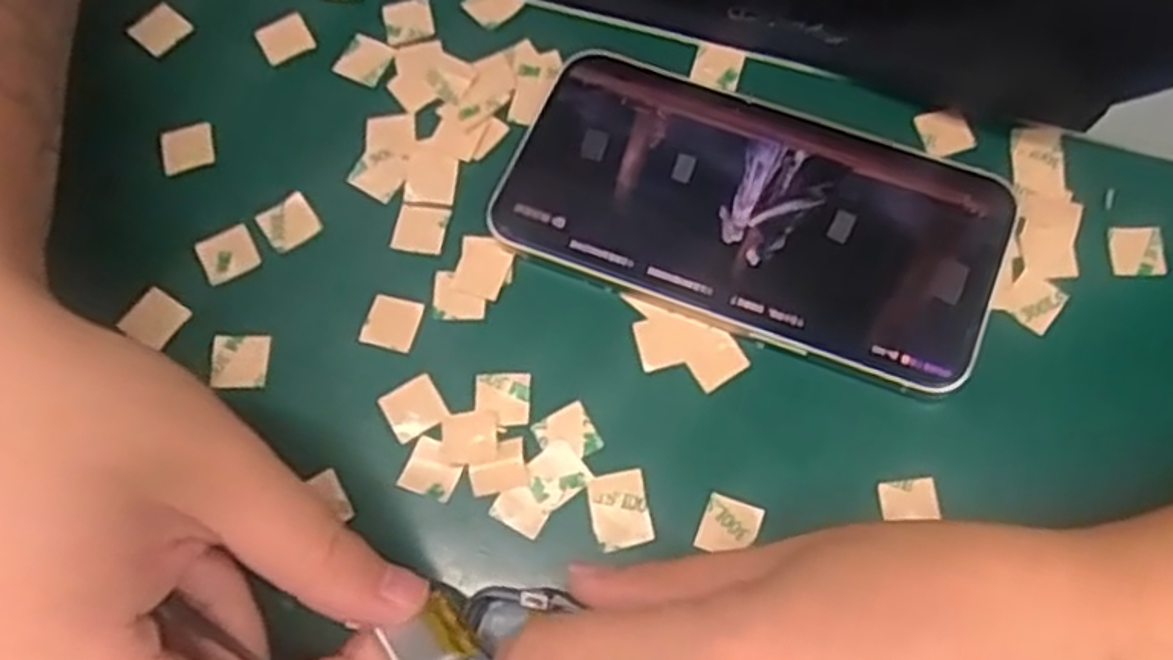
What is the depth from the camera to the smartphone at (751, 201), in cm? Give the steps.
Edge pixels: (521, 141), (992, 298)
Physical size across the line of sight: about 14.6 cm
Size in the image = sqrt((992 - 521)^2 + (298 - 141)^2) = 496 px
Focal length: about 960 px
Distance from the camera = focal length * physical size / size in the image = 960 * 14.6 / 496 = 28.3 cm
